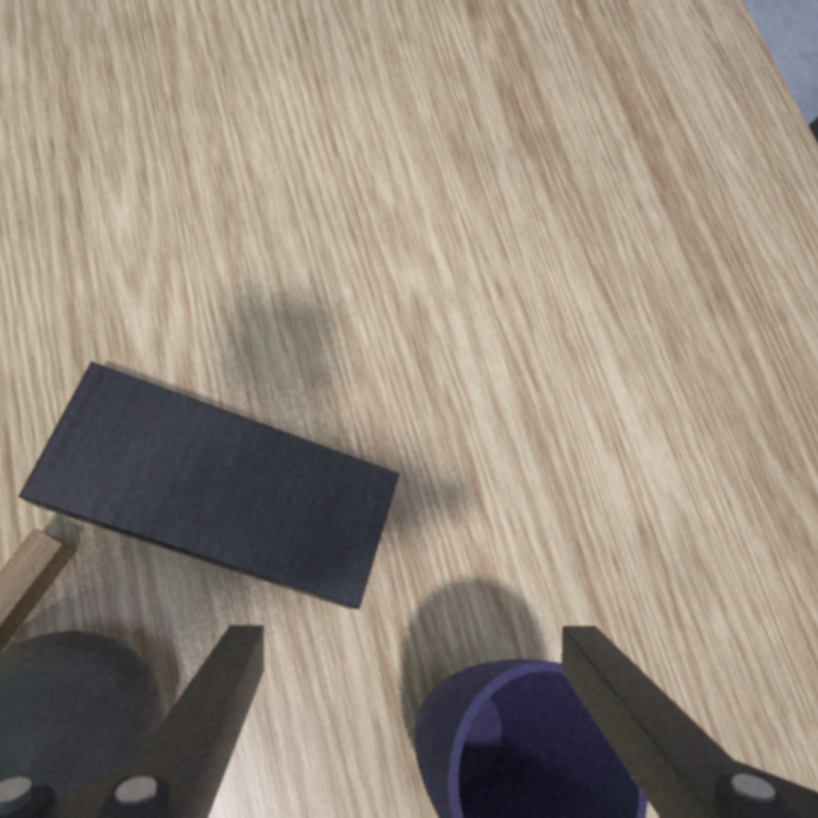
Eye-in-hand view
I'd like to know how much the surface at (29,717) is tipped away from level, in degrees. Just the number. 23
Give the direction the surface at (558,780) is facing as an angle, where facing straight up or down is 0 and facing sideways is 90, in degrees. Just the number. 80
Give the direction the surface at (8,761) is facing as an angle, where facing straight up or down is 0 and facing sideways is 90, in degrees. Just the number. 9
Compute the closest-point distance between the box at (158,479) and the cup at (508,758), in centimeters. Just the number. 4.2
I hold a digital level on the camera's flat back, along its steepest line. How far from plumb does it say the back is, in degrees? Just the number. 66
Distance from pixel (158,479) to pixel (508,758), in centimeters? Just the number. 18.4
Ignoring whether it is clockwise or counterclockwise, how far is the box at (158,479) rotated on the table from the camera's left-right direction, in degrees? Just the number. 16
